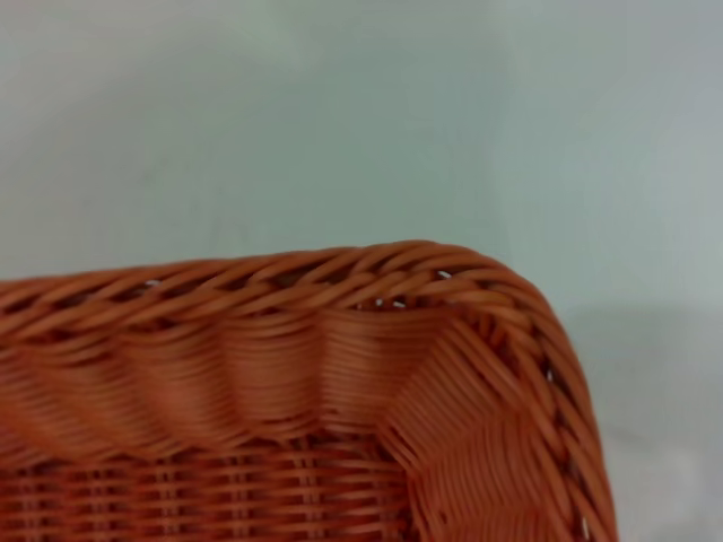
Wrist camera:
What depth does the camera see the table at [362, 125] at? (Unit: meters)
About 0.271 meters.
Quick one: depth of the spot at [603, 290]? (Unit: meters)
About 0.260 meters.
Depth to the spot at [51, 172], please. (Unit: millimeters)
About 262 millimeters.
